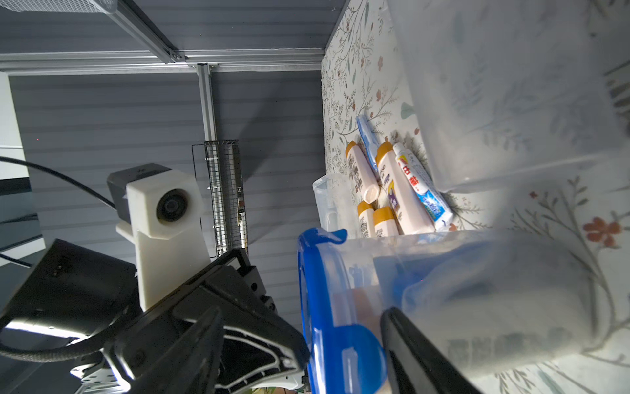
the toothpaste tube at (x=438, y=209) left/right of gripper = Right
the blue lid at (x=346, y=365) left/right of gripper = Right
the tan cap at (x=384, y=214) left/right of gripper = Right
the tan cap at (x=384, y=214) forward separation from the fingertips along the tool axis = 20 centimetres
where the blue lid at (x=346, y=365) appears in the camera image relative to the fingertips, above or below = Below
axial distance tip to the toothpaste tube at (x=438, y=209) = 12 centimetres
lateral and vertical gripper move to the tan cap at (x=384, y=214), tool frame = 11 centimetres right and 7 centimetres down
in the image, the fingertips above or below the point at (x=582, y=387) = Above
